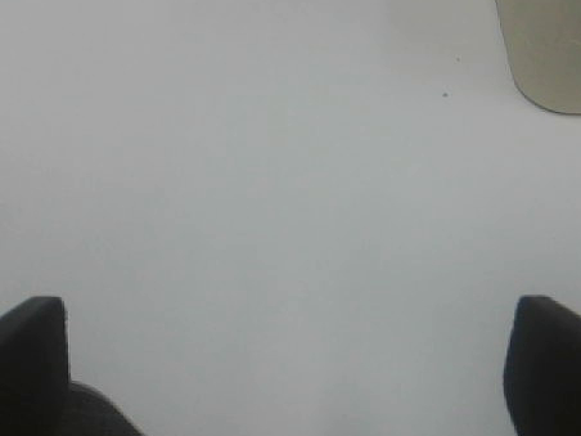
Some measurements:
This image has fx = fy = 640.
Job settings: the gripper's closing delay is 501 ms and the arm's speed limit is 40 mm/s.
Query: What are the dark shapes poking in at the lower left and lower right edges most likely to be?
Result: The gripper's fingers
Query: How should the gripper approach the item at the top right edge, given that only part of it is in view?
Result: Move to see it fully, then approach slowly.
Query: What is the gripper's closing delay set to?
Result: 501 ms
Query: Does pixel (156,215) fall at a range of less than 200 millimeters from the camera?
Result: no
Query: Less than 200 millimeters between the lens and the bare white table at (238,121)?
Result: no
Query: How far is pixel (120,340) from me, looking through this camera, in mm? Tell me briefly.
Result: Its depth is about 335 millimeters.
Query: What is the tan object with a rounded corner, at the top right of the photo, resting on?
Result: It is resting on a pale, flat surface.
